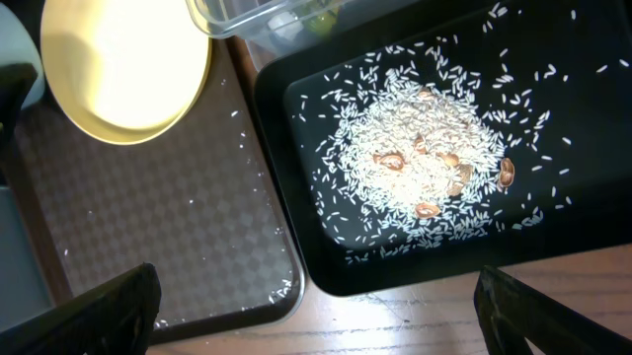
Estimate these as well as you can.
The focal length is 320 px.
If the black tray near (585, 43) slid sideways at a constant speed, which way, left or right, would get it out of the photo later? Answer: left
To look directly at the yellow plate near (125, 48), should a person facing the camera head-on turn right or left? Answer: right
